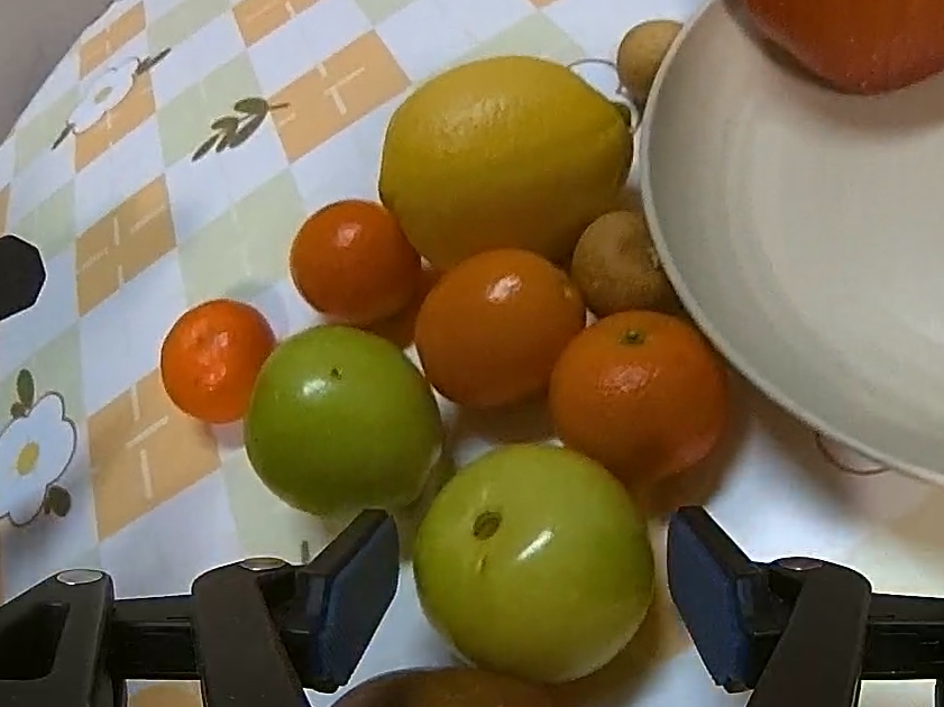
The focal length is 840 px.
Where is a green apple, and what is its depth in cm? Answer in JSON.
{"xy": [533, 560], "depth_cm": 12.5}
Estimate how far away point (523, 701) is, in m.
0.127
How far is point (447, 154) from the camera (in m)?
0.196
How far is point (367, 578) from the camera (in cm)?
11.6
